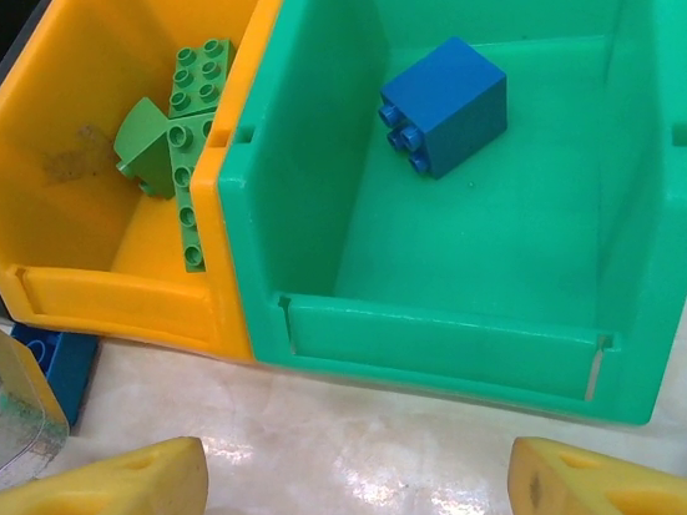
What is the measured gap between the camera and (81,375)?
0.725 ft

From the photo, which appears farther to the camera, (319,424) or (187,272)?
(187,272)

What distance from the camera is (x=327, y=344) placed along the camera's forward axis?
15.4cm

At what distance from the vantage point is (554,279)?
17.6cm

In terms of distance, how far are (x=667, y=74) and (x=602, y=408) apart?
85 mm

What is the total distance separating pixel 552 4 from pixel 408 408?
178mm

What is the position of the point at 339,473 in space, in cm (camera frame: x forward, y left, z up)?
(17.4, 0.1, -7.8)

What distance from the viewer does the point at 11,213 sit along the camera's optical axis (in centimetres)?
20.0

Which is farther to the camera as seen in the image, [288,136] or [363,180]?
[363,180]

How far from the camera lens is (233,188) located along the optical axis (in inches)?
5.51

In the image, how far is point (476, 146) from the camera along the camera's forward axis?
0.21 metres

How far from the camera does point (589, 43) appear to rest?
8.51 inches

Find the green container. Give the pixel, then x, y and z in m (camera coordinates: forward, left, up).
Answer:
(455, 348), at (0.140, -0.032, -0.026)

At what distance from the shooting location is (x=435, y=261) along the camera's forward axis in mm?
194

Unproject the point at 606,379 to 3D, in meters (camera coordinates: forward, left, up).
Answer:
(0.125, -0.069, -0.032)

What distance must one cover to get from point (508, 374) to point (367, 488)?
0.228ft

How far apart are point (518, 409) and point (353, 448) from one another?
0.197ft
